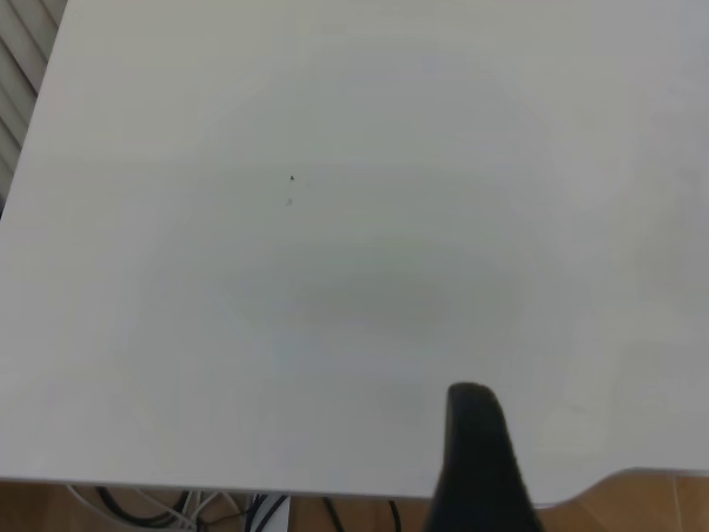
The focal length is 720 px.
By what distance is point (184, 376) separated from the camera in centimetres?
48.7

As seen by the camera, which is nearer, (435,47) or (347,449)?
(347,449)

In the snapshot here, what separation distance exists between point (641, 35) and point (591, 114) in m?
0.096

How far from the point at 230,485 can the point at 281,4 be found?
0.410 m

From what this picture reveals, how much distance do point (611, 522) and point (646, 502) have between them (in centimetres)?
6.7

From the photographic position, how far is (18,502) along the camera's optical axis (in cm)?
124.0

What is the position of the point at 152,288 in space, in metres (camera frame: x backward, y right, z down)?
(-0.516, -0.144, 0.016)

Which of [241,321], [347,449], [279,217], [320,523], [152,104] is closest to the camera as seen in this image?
[347,449]

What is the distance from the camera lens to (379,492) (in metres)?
0.452

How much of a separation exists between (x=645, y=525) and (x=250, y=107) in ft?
3.075

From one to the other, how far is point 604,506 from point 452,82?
0.831 metres

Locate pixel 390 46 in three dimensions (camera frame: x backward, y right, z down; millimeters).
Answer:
(-611, 31, -186)

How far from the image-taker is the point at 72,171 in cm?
56.2

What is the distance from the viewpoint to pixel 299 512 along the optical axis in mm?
1172

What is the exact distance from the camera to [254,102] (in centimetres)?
58.8

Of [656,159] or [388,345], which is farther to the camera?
[656,159]

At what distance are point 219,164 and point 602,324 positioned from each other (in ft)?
1.011

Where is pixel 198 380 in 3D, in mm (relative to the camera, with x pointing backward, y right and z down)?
(-486, -105, 77)

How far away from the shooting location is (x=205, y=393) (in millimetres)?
482

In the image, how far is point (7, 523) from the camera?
1.224 meters

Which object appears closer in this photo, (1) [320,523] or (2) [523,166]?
(2) [523,166]

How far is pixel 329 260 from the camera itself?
523mm

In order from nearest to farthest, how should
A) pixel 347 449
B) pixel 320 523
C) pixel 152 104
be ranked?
1. pixel 347 449
2. pixel 152 104
3. pixel 320 523
